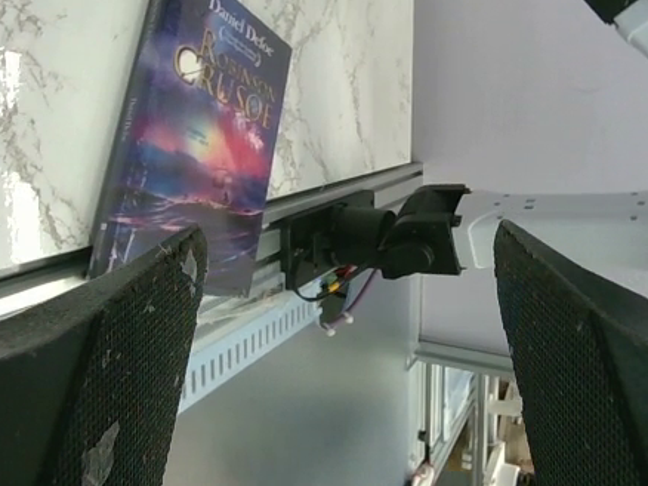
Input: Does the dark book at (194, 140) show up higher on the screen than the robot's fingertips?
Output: Yes.
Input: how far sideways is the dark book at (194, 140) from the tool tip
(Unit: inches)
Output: 4 inches to the left.
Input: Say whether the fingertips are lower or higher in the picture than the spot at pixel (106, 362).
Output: Higher.
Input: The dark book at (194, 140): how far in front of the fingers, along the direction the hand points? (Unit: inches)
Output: 7 inches.
